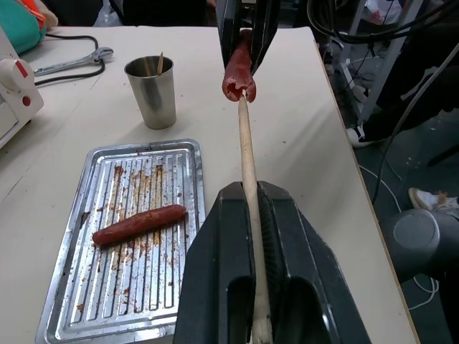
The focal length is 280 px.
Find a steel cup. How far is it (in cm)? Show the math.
Location: (151, 90)
Edges: (144, 56), (171, 125)
Size in pixels = √((171 - 144)² + (125 - 56)²) = 74 px
Actual size ≈ 9.7 cm
Depth = focal length · actual size / size in pixels = 280 · 9.7 / 74 = 36.7 cm
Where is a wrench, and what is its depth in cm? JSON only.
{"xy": [72, 63], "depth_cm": 53.2}
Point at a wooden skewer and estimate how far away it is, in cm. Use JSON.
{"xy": [247, 165], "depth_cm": 10.5}
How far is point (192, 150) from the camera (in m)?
0.357
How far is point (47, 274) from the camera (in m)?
0.250
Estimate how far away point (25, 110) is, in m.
0.367
